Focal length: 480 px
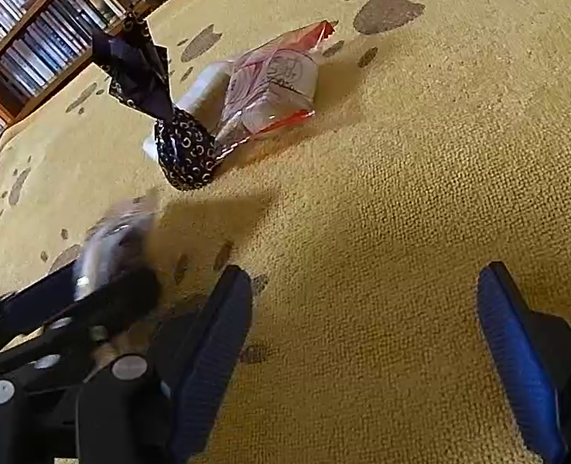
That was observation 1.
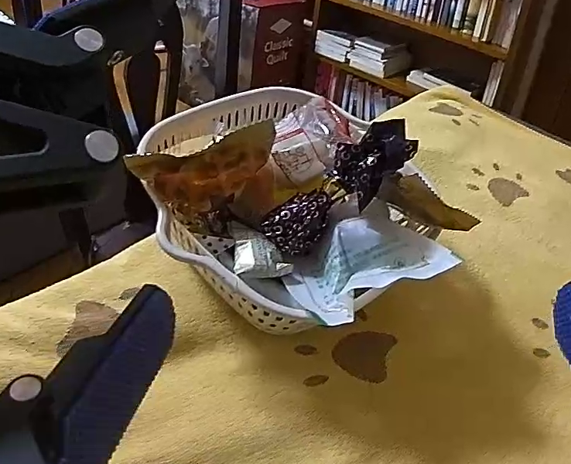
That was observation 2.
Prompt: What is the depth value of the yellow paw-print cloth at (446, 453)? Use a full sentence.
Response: The distance between the lens and the yellow paw-print cloth at (446, 453) is 23.5 centimetres.

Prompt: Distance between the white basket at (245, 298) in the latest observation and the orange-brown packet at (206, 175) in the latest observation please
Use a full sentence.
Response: distance from the white basket at (245, 298) in the latest observation to the orange-brown packet at (206, 175) in the latest observation is roughly 6.5 centimetres

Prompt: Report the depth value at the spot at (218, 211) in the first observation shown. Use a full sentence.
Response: The distance from the camera to the spot at (218, 211) in the first observation shown comes out to 21.4 centimetres.

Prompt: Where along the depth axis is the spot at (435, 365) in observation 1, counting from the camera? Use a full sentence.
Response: The photo places the spot at (435, 365) in observation 1 at a depth of 12.2 centimetres.

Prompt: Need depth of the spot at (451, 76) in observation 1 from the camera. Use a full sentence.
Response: By my estimate, the spot at (451, 76) in observation 1 is 16.9 centimetres from the camera.

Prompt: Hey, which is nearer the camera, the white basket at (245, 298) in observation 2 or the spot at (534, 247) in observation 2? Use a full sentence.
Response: In the comparison between the white basket at (245, 298) in observation 2 and the spot at (534, 247) in observation 2, the closer to the camera is the white basket at (245, 298) in observation 2.

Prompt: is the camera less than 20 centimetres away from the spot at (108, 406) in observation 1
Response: Yes

